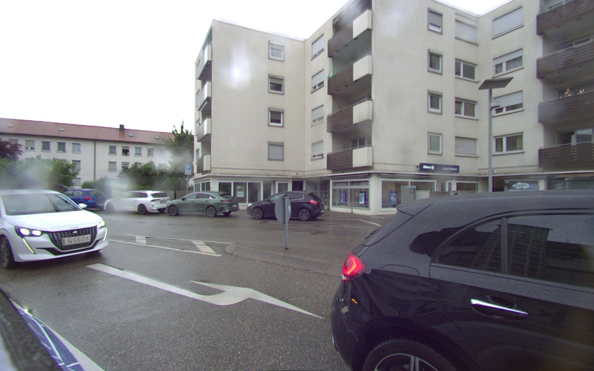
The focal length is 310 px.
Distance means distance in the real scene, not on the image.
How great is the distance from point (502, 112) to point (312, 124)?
543 inches

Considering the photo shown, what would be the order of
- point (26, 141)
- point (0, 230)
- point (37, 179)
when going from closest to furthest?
point (0, 230)
point (37, 179)
point (26, 141)

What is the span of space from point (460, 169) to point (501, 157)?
9.51 ft

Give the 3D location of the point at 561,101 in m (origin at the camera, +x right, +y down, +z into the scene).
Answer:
(15.98, -4.80, 18.29)

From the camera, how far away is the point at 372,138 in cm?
2175

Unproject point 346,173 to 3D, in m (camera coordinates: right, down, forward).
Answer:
(3.63, -0.73, 20.74)

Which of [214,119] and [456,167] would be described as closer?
[456,167]

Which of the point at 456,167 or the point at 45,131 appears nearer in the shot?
the point at 456,167

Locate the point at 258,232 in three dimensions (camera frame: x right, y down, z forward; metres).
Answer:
(-1.19, 1.65, 10.91)

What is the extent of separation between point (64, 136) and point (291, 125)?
41496mm

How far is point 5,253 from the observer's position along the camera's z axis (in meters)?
5.67

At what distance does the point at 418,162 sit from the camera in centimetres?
2032

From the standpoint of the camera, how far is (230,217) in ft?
58.3

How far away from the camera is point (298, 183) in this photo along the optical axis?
29957 mm

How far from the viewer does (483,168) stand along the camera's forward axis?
900 inches

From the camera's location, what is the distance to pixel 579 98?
1752cm

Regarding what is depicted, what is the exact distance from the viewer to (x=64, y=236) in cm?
610

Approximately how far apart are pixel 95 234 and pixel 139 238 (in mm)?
2226

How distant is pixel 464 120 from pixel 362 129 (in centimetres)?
770

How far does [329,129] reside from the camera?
22644 mm

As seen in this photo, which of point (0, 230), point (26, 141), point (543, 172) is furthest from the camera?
point (26, 141)

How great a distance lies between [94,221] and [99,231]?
13.7 inches

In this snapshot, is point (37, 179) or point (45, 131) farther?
point (45, 131)
